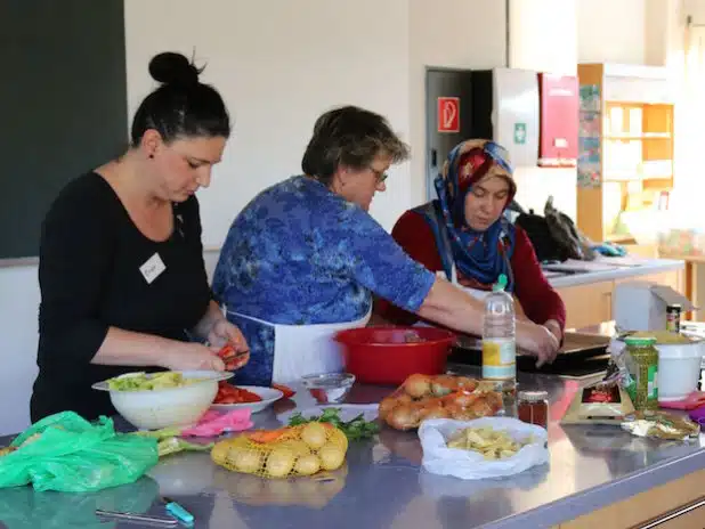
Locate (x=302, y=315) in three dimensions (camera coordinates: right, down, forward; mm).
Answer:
(-123, 126, 2602)

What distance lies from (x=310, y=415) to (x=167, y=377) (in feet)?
1.03

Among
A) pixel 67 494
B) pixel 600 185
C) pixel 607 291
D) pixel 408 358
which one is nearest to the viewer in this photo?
pixel 67 494

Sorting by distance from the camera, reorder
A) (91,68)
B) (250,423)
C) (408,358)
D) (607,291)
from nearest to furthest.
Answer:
(250,423)
(408,358)
(91,68)
(607,291)

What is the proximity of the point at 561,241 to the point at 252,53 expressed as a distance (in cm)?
223

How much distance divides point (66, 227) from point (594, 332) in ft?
5.88

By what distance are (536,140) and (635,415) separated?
4339mm

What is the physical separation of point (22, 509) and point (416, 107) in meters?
4.55

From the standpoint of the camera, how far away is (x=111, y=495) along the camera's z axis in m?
1.66

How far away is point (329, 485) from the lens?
5.55 ft

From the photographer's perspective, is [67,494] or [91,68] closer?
[67,494]

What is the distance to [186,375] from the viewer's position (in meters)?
2.08

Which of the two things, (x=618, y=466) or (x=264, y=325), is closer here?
(x=618, y=466)

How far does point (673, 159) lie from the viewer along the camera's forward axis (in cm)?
783

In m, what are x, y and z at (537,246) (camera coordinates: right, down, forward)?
(0.99, -0.09, 5.61)

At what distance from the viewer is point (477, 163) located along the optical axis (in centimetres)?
324

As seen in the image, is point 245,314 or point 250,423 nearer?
point 250,423

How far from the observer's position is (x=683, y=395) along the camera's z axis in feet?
7.36

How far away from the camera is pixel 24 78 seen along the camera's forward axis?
3.48m

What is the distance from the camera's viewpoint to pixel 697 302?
24.9 ft

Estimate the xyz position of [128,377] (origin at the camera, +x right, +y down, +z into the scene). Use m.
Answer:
(-0.44, 0.22, 2.04)

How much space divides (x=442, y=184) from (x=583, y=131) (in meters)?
3.91

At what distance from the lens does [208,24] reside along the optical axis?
13.3ft
